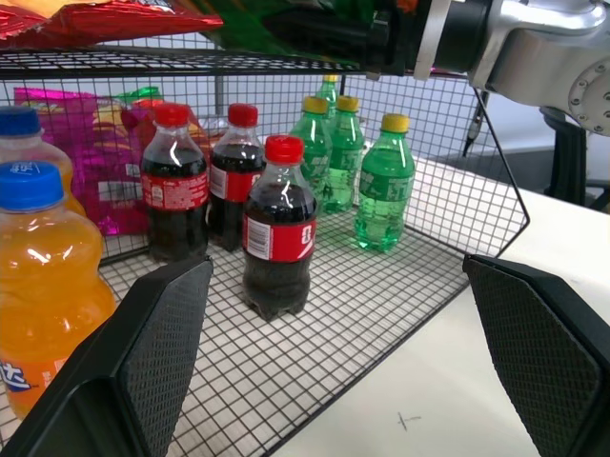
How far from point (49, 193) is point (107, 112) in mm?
310

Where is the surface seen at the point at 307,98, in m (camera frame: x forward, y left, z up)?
(0.433, -0.003, 0.153)

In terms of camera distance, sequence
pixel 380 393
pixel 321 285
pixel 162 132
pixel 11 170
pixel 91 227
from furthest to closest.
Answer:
pixel 321 285
pixel 162 132
pixel 380 393
pixel 91 227
pixel 11 170

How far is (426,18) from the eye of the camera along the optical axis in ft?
0.704

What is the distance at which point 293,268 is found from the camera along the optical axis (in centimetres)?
30.2

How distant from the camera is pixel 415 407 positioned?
263 mm

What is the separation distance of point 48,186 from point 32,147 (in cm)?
11.7

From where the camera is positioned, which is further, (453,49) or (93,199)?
(93,199)

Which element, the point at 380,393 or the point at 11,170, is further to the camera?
the point at 380,393

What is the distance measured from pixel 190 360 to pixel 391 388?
0.229m

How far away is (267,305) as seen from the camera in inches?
12.46

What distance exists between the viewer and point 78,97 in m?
0.448

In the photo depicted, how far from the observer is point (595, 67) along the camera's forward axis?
0.711 feet

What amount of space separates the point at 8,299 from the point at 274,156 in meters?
0.179

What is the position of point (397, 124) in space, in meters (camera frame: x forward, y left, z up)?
(0.396, -0.098, 0.113)

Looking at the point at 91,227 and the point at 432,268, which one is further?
the point at 432,268

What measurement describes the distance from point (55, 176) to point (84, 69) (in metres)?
0.053

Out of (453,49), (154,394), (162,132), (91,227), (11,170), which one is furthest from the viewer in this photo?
(162,132)

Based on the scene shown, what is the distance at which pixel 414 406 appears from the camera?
0.867 ft

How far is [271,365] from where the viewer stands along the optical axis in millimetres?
285

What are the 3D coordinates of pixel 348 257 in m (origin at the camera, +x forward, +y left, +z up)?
(0.434, -0.050, -0.031)

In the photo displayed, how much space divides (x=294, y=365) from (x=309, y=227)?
0.350ft

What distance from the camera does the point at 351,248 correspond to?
454 mm
